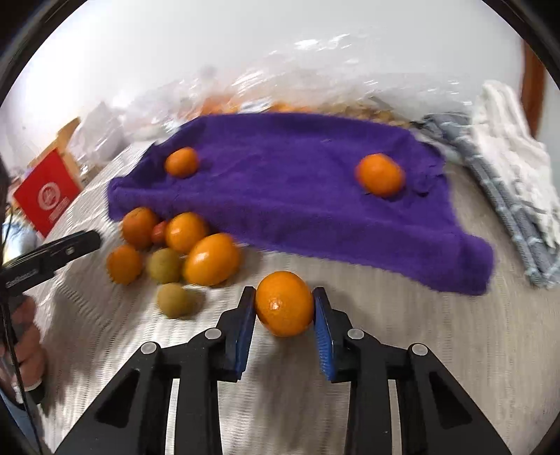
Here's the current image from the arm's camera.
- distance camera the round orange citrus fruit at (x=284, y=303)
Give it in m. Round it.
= 0.10
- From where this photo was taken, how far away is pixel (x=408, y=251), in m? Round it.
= 0.13
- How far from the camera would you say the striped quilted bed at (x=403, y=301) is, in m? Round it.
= 0.13
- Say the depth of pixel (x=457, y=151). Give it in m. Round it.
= 0.23
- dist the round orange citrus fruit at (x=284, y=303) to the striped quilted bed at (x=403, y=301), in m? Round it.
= 0.09
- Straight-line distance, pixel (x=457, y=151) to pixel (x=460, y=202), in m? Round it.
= 0.11
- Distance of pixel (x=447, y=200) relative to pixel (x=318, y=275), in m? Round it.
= 0.13
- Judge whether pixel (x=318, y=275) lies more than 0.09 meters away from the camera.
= Yes
